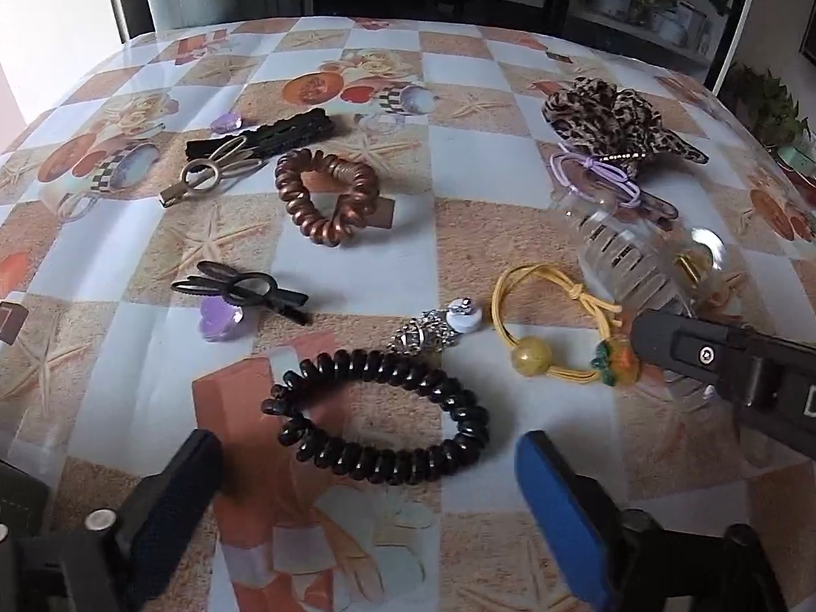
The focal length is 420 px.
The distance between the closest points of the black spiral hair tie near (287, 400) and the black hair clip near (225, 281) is 1.9 centimetres.
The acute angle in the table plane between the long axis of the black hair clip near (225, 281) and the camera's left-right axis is 16°.
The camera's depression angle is 54°.
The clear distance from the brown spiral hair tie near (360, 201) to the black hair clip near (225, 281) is 2.3 centimetres.
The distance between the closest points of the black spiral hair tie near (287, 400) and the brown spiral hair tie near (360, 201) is 4.8 centimetres.
